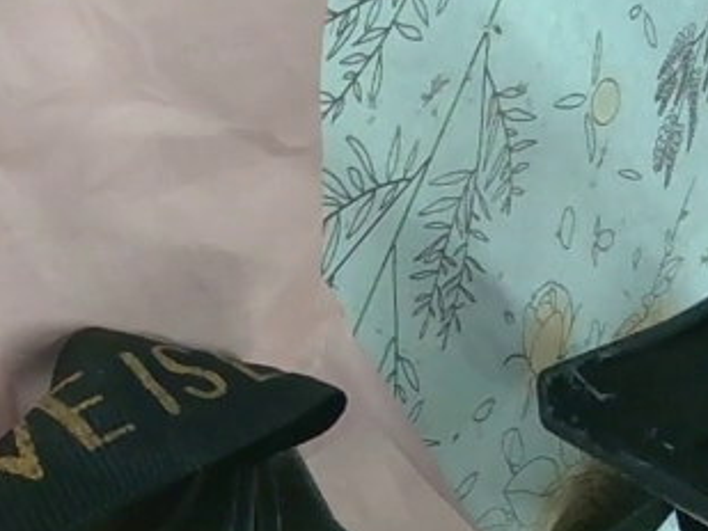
distance camera to the surface at (450, 479) ... 19.0 cm
the surface at (342, 255) compared to the surface at (658, 26), nearer ... the surface at (342, 255)
camera-to-surface at (299, 353) distance ... 15.6 cm
the surface at (507, 136) depth from viewpoint ... 18.4 cm
sensor-to-surface at (429, 218) distance ... 17.4 cm
the surface at (227, 30) camera depth ... 13.9 cm
